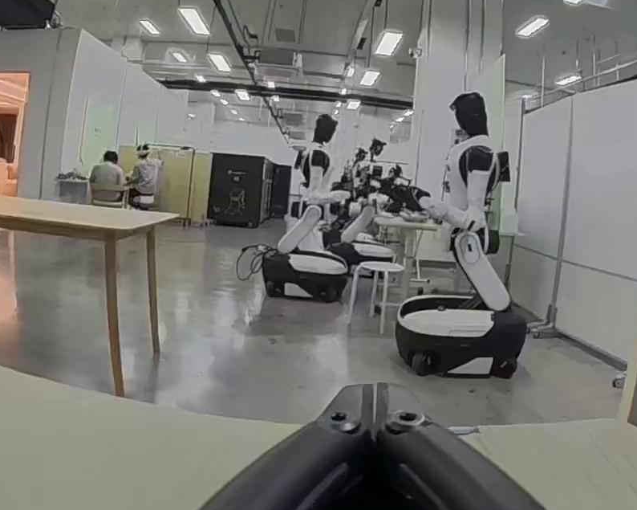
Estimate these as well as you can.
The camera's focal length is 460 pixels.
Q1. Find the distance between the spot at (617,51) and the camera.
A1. About 721.4 centimetres.

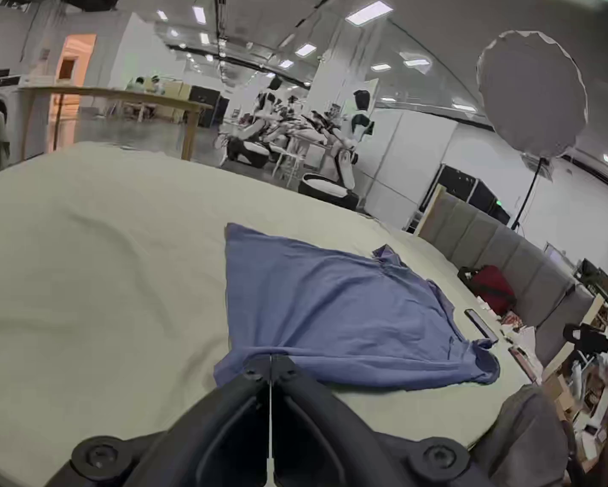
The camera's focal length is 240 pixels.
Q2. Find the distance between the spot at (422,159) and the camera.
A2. About 287.5 centimetres.

